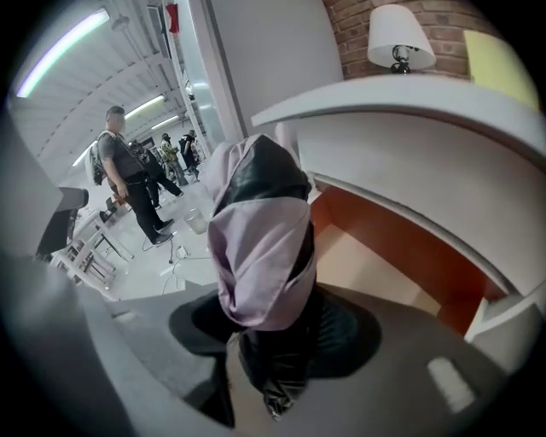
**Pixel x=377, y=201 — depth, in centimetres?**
Estimated at 14.3 centimetres.

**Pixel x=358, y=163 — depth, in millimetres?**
It's 121 millimetres away.

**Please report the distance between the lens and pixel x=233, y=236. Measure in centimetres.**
Pixel x=233, y=236 sits about 5.9 centimetres away.

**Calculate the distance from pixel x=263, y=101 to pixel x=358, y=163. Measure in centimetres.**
31.9 centimetres

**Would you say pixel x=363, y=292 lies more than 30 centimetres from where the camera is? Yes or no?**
No

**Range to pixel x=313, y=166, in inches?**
Around 7.5 inches.

